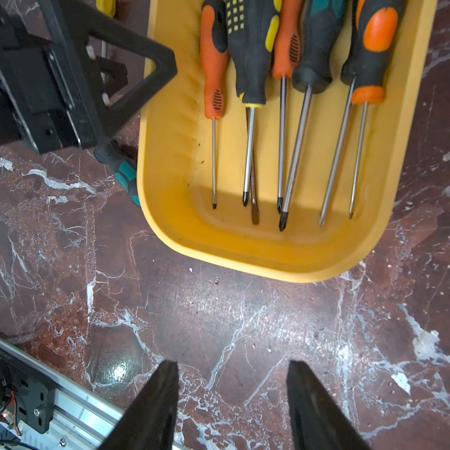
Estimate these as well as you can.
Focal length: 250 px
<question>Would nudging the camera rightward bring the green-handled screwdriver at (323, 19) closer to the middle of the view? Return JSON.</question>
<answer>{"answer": "yes"}</answer>
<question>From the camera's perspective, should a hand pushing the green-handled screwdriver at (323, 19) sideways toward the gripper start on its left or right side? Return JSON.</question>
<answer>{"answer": "right"}</answer>
